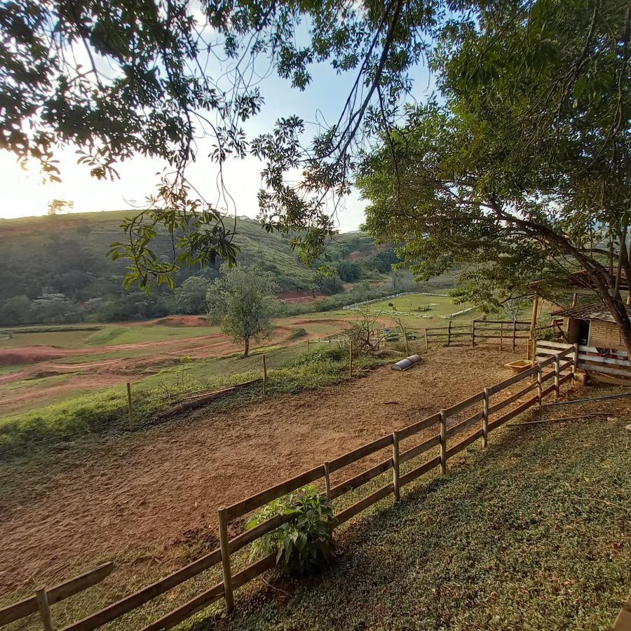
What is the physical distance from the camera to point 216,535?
469 cm

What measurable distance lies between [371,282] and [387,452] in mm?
64181

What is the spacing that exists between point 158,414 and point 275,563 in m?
7.29

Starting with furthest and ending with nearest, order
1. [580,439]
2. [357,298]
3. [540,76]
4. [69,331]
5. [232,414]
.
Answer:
[357,298] → [69,331] → [232,414] → [580,439] → [540,76]

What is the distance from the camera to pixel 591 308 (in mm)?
9617

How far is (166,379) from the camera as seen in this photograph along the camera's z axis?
15.7 meters

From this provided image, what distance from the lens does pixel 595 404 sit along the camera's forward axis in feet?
24.1

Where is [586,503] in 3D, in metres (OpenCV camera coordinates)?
(3.26, 2.27, 3.85)

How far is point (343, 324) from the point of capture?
118ft

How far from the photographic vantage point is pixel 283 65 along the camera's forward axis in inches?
150

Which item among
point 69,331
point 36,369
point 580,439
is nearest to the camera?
point 580,439

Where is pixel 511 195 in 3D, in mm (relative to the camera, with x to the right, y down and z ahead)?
(3873, -2377, 6320)

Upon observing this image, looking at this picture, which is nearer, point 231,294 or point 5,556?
point 5,556

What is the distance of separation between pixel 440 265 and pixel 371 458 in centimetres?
564

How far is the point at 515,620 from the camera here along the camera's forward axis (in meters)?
2.50

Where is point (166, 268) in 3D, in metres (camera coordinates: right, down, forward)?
(-1.18, -0.37, 2.53)

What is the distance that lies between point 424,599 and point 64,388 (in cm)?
1959

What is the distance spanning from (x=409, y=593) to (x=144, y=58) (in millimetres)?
4936

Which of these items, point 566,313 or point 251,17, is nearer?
point 251,17

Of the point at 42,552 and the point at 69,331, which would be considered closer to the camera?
the point at 42,552

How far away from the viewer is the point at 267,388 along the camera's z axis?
1127cm

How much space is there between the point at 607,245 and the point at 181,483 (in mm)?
10392

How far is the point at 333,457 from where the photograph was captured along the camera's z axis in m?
6.88
